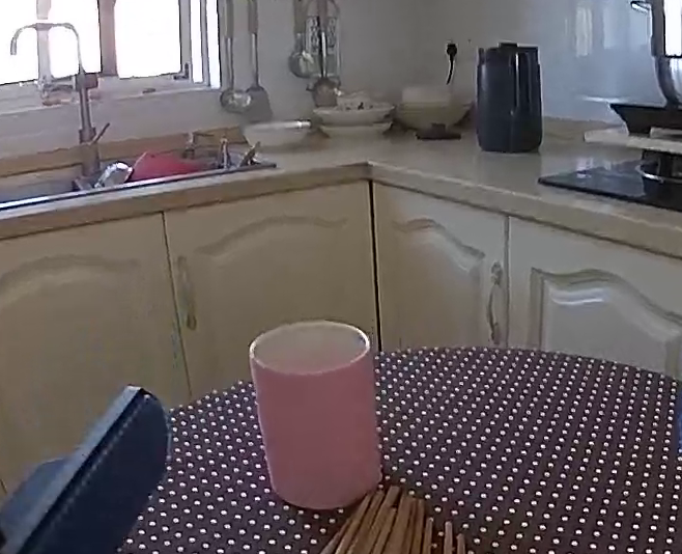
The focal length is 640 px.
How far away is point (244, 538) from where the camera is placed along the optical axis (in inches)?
16.38

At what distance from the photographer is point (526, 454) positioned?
0.48 metres

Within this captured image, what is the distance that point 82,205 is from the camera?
1069 mm

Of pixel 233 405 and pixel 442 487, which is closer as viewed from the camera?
pixel 442 487

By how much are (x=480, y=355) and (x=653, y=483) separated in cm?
25.6

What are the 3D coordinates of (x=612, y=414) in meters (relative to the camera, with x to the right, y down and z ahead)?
(0.233, 0.126, 0.515)

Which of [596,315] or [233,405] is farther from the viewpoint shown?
[596,315]

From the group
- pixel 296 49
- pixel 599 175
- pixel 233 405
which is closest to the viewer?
pixel 233 405

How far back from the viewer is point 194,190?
116.7cm

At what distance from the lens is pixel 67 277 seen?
1.09m

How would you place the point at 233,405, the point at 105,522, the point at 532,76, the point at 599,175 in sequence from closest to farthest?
the point at 105,522
the point at 233,405
the point at 599,175
the point at 532,76

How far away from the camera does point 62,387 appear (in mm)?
1129

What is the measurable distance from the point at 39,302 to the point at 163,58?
0.95m

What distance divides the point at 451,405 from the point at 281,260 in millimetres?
774

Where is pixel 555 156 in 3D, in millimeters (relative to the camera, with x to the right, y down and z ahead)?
(434, -243, 1228)

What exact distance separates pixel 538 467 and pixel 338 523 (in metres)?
0.16

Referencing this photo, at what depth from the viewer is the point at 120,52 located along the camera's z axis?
1.67 metres

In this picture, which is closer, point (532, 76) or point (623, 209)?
point (623, 209)

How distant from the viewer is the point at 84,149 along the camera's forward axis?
148.4 centimetres

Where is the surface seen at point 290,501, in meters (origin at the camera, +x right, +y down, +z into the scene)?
(-0.040, 0.168, 0.456)

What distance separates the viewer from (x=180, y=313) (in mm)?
1217

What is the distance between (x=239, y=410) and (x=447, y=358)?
0.720ft

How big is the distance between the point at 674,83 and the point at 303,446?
82.5cm
